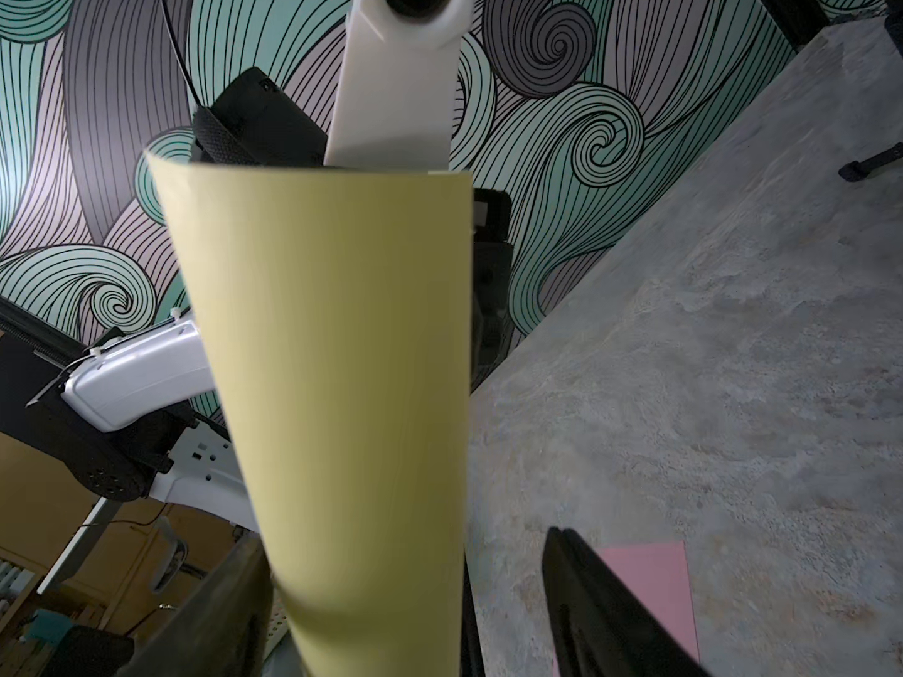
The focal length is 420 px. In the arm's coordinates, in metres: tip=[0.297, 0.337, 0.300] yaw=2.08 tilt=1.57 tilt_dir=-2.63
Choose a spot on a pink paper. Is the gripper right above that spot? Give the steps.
Pink paper: pixel (649, 566)
Where the gripper would land: (446, 579)
Gap right in the picture ≈ -0.058 m, after correcting for the viewing angle (in raw pixels, the point is right of the landing spot)
Gap up in the picture ≈ 0.159 m
Picture right, in the arm's axes = (cos(yaw), sin(yaw)) = (cos(2.08), sin(2.08)) = (-0.487, 0.873)
Picture up, in the arm's axes = (-sin(yaw), cos(yaw)) = (-0.873, -0.487)
Move = gap right · picture right + gap up · picture up = -0.058 · (-0.487, 0.873) + 0.159 · (-0.873, -0.487) = (-0.111, -0.128) m
New position = tip + move = (0.297, 0.337) + (-0.111, -0.128) = (0.186, 0.209) m
Length of the move = √((-0.111)² + (-0.128)²) = 0.169 m
Lined up (within 0.02 m)? 0.169 ≥ 0.02, so no
